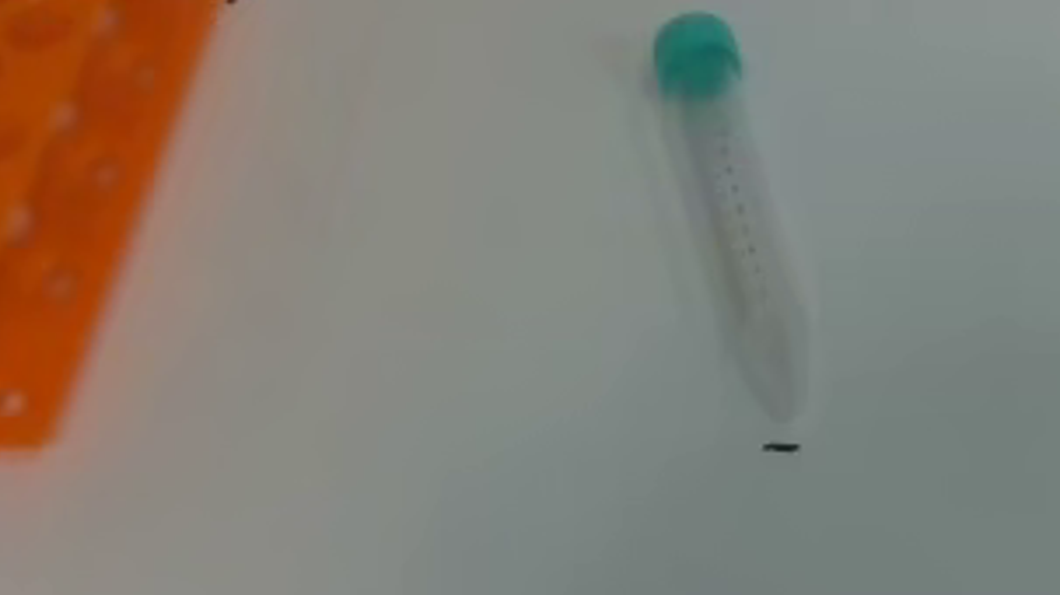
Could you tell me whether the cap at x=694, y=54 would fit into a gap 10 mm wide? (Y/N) N.
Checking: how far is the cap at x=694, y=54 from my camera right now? It's about 0.522 m away.
